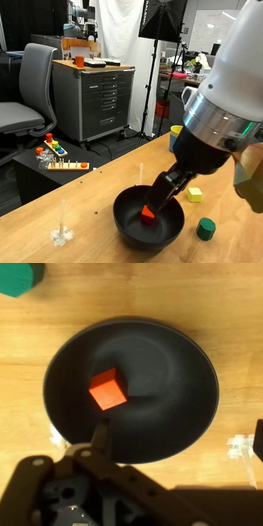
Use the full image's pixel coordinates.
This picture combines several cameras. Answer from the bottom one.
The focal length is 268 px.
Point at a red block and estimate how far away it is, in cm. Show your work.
Location: (108, 391)
Endpoints: (99, 374), (112, 406)
Apparent size = sqrt((112 - 99)**2 + (406 - 374)**2) = 35 px
Real size ~ 4.0 cm
Depth = focal length * real size / apparent size = 268 * 4.0 / 35 = 30.6 cm
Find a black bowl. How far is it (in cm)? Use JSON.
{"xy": [163, 373], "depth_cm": 31.1}
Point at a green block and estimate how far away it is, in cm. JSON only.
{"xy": [12, 277], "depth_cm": 22.1}
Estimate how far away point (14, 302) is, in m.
0.271
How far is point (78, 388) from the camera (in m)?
0.306
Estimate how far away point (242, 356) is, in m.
0.305
